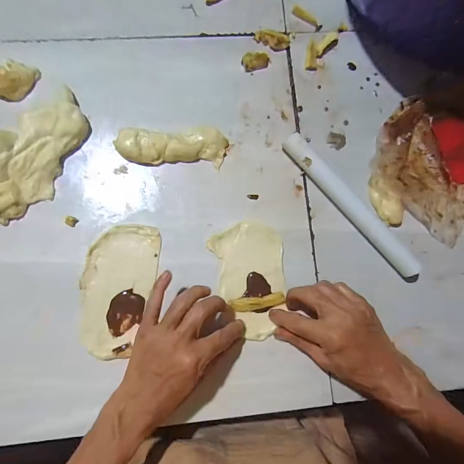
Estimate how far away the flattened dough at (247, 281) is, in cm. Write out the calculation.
Opposite edges: (237, 223), (266, 339)
True size ≈ 14.8 cm
Size in the image = √((266 − 237)² + (339 − 223)²) = 120 px
Focal length ≈ 310 px
Distance = focal length × true size / size in the image = 310 × 14.8 / 120 = 38.2 cm
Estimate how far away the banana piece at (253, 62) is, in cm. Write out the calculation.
Opposite edges: (241, 62), (269, 62)
True size ≈ 3.9 cm
Size in the image = 269 − 241 = 28 px
Distance = focal length × true size / size in the image = 310 × 3.9 / 28 = 43.2 cm
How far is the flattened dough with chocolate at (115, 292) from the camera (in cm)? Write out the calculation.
Opposite edges: (135, 224), (99, 359)
True size ≈ 16.7 cm
Size in the image = √((135 − 99)² + (359 − 224)²) = 140 px
Distance = focal length × true size / size in the image = 310 × 16.7 / 140 = 37.0 cm
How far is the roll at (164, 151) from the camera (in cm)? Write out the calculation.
Opposite edges: (113, 143), (228, 147)
True size ≈ 14.7 cm
Size in the image = √((228 − 113)² + (147 − 143)²) = 115 px
Distance = focal length × true size / size in the image = 310 × 14.7 / 115 = 39.6 cm
